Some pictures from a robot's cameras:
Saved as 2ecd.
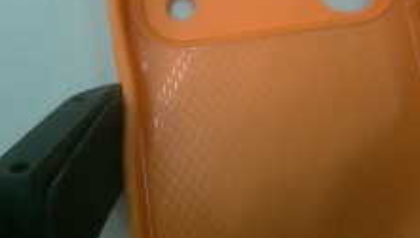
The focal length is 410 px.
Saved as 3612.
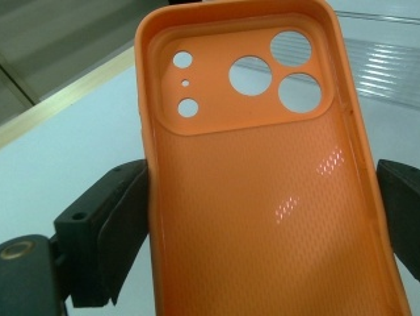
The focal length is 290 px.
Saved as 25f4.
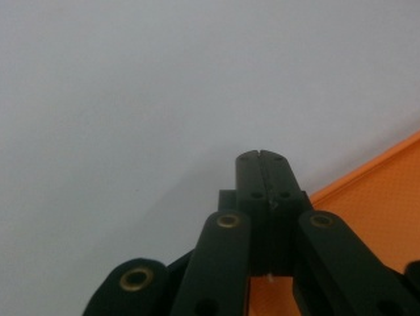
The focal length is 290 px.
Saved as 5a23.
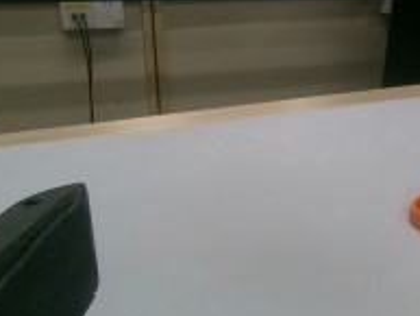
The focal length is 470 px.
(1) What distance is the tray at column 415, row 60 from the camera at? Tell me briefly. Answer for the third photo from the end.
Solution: About 25.6 cm.
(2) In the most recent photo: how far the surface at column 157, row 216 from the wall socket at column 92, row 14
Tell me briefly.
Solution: I'd say 119.3 cm.
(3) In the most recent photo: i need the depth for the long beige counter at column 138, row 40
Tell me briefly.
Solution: Depth: 146.3 cm.
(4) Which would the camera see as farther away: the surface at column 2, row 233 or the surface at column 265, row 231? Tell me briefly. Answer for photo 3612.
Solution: Looks like the surface at column 2, row 233.
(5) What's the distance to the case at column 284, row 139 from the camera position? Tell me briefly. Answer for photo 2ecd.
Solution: Around 8.5 cm.
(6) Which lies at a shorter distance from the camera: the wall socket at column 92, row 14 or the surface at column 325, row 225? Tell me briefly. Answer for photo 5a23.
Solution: The surface at column 325, row 225 sits closer.
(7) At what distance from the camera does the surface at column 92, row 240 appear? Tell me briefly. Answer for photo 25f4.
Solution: About 10.7 cm from the camera.
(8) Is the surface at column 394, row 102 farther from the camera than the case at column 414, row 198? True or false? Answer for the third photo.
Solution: true
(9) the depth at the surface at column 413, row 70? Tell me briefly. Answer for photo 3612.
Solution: The depth is 24.7 cm.
